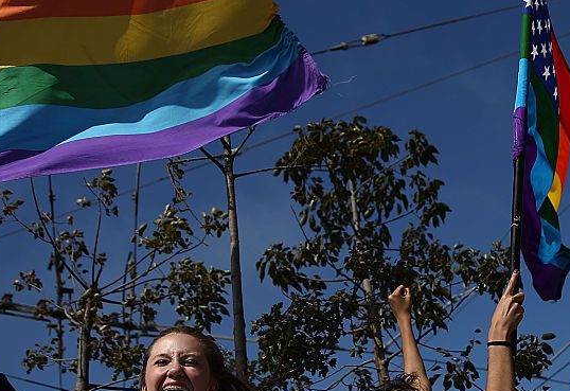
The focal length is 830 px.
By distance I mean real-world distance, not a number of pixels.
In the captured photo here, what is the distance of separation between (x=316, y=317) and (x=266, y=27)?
4182 millimetres

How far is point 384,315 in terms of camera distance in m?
8.14

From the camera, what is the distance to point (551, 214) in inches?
158

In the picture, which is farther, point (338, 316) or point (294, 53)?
point (338, 316)

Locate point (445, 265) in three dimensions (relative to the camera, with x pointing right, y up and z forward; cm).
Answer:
(165, -72, 846)

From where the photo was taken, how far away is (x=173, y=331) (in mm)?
3053

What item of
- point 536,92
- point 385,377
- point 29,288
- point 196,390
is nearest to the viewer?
point 196,390

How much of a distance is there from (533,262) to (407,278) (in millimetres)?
4544

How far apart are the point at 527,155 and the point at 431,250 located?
4.81 meters

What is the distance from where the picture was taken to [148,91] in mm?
4311

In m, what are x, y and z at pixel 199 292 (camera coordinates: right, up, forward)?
(-0.95, -1.10, 9.40)

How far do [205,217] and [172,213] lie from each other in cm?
47

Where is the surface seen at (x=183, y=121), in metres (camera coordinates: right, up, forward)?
(-0.50, 0.37, 4.24)

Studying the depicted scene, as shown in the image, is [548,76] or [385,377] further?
[385,377]

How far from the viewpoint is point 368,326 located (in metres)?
8.21

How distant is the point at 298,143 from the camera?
8874 mm

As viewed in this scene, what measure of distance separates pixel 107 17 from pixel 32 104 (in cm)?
72

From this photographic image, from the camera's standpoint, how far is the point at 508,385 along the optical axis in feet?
8.75

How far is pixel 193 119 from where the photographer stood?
424cm

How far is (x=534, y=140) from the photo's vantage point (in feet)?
12.9

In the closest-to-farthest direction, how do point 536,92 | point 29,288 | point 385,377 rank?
point 536,92
point 385,377
point 29,288

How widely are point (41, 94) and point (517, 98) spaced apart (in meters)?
2.23
